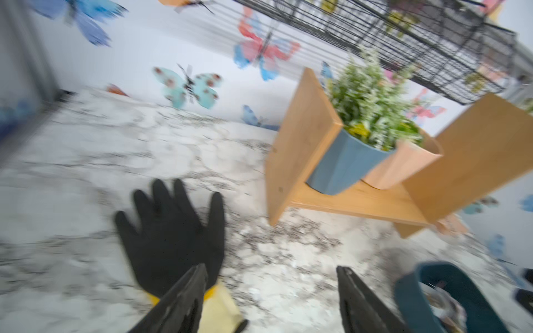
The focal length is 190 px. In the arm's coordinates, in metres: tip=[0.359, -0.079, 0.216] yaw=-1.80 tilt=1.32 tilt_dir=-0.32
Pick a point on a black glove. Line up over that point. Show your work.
Black glove: pixel (173, 243)
Going straight down, the gripper lands: below the image
Gap right in the image ~ -0.074 m
Gap up in the image ~ 0.089 m
Image right, in the arm's axes = (cos(yaw), sin(yaw)) = (cos(-1.80), sin(-1.80)) = (-0.227, -0.974)
Image up, in the arm's axes = (-sin(yaw), cos(yaw)) = (0.974, -0.227)
Move = gap right * image right + gap up * image up = -0.074 * (-0.227, -0.974) + 0.089 * (0.974, -0.227) = (0.103, 0.052) m
Goal = tip + move = (0.359, -0.079) + (0.103, 0.052) = (0.462, -0.027) m
Length of the move = sqrt(0.103**2 + 0.052**2) = 0.115 m
Lined up to begin with (within 0.02 m)? 0.115 >= 0.02, so no
